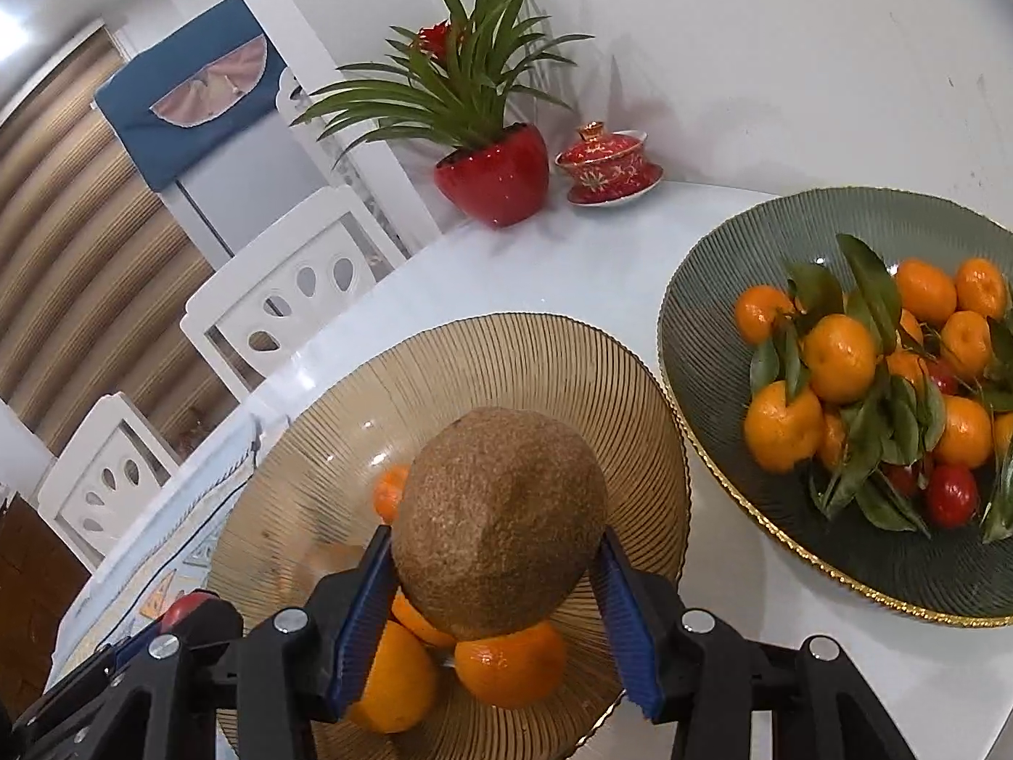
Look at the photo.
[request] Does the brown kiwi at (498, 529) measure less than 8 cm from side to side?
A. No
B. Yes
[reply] B. Yes
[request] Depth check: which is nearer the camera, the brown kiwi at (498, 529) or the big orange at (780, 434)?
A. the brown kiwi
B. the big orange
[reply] A. the brown kiwi
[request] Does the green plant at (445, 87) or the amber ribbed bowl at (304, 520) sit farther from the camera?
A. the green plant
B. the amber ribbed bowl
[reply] A. the green plant
